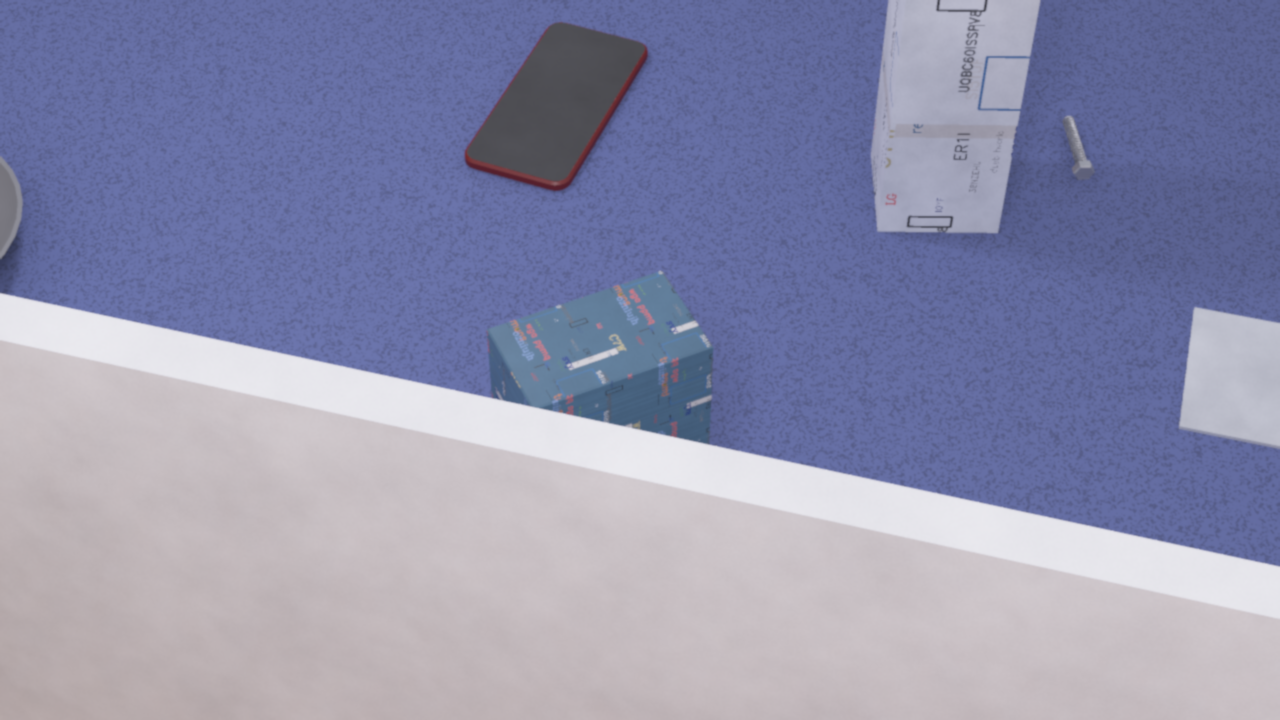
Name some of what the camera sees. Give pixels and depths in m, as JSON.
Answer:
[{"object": "phone", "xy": [556, 106], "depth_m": 1.394}]

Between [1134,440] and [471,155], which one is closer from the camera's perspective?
[1134,440]

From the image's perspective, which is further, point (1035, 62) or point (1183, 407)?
point (1035, 62)

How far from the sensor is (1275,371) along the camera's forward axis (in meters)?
1.244

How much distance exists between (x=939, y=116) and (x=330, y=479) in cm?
63.3

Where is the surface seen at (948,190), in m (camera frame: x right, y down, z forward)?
(0.193, -0.106, 1.298)

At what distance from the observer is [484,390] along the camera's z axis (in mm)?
1236

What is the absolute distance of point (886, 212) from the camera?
4.308ft

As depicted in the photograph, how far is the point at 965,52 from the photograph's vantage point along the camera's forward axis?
1216 millimetres

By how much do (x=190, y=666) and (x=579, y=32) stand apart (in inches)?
27.98

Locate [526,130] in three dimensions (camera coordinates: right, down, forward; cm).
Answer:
(-7.5, -15.2, 137.8)

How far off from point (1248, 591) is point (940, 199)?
0.681 m

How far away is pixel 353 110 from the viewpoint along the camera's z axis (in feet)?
4.605

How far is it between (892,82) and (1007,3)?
9.3 centimetres

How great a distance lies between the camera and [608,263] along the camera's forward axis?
1.307m

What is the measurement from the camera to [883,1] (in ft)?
4.866

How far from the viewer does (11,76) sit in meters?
1.426

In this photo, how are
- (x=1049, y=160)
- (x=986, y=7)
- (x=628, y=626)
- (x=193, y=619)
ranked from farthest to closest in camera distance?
1. (x=1049, y=160)
2. (x=986, y=7)
3. (x=193, y=619)
4. (x=628, y=626)
